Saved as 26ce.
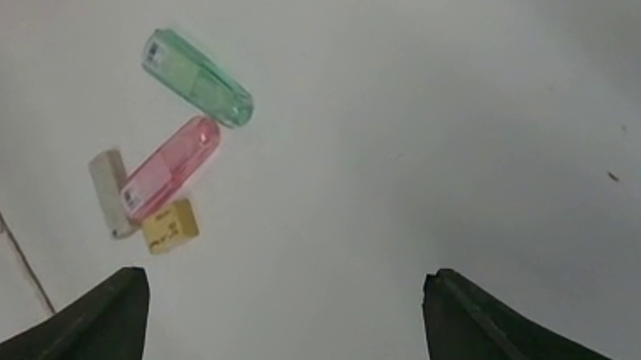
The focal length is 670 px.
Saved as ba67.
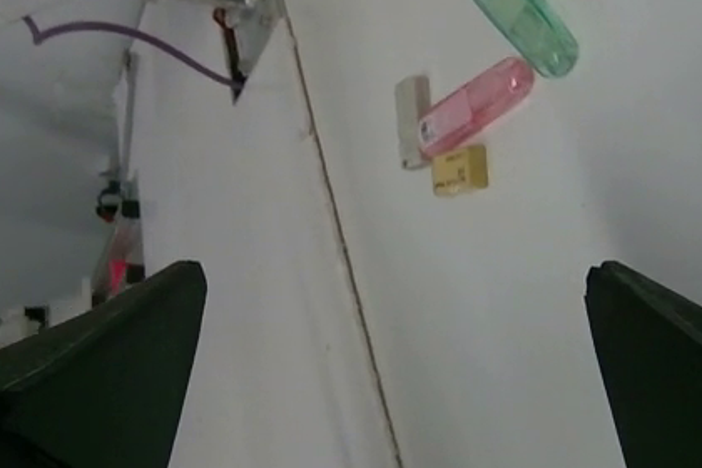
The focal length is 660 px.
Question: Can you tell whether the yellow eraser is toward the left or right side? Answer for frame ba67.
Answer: right

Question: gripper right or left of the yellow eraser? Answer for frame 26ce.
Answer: right

